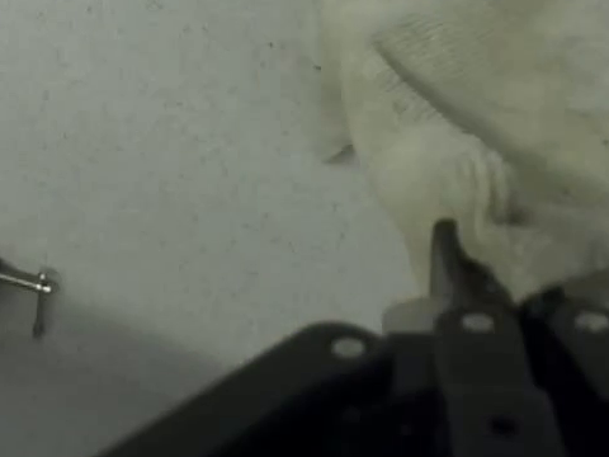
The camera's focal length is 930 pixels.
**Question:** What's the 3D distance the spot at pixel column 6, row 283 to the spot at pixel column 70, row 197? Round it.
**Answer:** 8 centimeters.

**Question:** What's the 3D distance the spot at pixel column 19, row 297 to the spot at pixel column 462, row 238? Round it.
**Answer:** 43 centimeters.

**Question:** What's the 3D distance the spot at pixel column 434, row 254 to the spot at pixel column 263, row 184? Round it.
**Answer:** 31 centimeters.

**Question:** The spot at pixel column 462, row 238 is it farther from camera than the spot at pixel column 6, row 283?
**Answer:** Nope.

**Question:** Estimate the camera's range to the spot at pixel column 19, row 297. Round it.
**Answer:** 54 centimeters.

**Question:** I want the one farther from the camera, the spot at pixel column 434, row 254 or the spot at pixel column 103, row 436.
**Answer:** The spot at pixel column 103, row 436.

